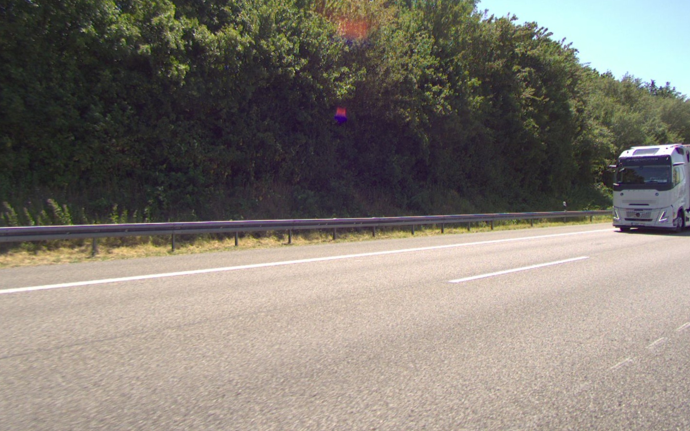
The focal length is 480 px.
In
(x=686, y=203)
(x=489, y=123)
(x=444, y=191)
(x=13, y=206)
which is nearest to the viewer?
(x=13, y=206)

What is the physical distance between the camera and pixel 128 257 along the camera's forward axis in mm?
11371

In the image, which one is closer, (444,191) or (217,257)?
(217,257)

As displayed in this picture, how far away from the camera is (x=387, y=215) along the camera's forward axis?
21.1m

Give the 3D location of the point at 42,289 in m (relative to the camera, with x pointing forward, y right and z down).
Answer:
(7.42, -4.77, 1.11)

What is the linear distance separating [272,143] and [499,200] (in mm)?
17498

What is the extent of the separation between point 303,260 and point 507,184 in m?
25.5

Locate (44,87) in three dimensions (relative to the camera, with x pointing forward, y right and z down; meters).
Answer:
(14.27, -9.24, -3.78)

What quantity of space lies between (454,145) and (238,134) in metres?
15.4

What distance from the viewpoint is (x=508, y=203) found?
1246 inches

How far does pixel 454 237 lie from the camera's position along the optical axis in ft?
56.7

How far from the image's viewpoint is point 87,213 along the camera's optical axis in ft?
46.5

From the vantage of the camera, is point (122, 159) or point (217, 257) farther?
point (122, 159)

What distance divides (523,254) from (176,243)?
9.83 meters

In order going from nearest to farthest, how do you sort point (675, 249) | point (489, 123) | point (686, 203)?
point (675, 249), point (686, 203), point (489, 123)

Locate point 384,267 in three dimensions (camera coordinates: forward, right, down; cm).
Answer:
(991, 80, 102)

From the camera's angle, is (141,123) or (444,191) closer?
(141,123)

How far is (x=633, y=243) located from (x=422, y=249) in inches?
296

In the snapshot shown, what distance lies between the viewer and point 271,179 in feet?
64.1

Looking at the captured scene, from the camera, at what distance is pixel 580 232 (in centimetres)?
2013

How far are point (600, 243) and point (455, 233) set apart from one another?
511cm

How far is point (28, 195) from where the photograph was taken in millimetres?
14015

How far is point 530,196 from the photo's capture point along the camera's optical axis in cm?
3381
